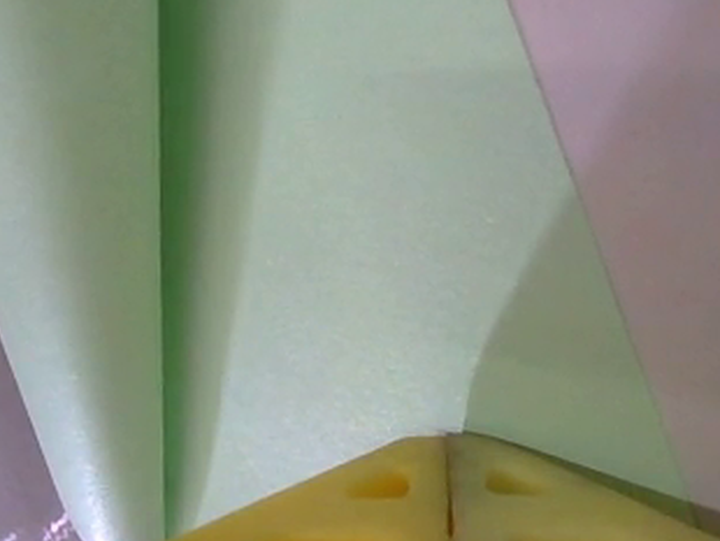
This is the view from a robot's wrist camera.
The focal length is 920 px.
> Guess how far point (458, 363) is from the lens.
3.4in
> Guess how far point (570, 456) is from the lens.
3.3in
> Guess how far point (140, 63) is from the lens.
3.4in
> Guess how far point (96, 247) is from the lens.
4.0in
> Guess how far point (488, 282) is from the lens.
3.1in
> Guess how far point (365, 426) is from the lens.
4.1in
